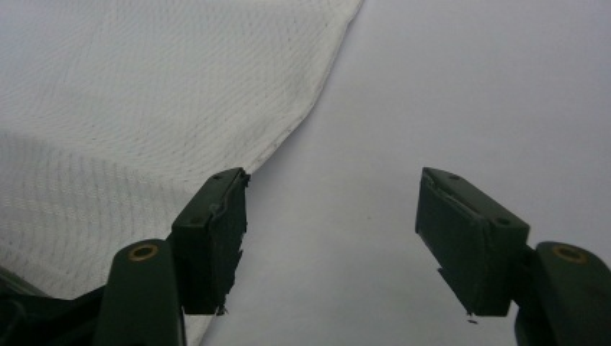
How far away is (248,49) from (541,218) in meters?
0.206

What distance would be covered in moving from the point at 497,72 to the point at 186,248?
0.684 feet

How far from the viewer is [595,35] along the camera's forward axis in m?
0.199

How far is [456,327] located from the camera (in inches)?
5.40

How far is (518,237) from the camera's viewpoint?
0.218 feet

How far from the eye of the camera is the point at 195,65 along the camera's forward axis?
224mm

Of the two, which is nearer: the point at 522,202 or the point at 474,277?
the point at 474,277

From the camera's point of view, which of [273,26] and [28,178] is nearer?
[28,178]

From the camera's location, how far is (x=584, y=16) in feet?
0.671

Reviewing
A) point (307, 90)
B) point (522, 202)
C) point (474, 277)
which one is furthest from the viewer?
point (307, 90)

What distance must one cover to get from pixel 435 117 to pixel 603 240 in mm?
99

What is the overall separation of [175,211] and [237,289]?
0.053 m

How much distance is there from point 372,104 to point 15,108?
24.5 cm

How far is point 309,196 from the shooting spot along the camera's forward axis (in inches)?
6.70

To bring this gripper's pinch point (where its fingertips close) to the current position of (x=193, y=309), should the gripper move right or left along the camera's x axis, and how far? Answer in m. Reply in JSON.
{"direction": "left", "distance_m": 0.035}

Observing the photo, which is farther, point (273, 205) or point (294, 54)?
point (294, 54)

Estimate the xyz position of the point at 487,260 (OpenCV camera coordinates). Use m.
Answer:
(0.040, 0.019, 0.068)

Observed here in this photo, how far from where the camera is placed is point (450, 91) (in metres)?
0.192

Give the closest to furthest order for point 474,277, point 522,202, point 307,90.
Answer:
point 474,277, point 522,202, point 307,90

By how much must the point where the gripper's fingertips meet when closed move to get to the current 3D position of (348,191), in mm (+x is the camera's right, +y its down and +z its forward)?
(14, 3, 57)

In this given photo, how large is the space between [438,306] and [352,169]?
0.079m

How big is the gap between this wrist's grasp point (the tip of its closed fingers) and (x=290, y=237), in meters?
0.058

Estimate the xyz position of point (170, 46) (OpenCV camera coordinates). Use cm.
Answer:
(-10.1, -9.5, 23.5)

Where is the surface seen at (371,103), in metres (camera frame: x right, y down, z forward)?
(0.041, -0.043, 0.194)

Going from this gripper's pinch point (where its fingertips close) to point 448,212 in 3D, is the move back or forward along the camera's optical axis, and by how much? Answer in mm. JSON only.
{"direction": "back", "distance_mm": 31}

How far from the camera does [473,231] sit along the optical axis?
72 mm

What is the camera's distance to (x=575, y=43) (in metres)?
0.198
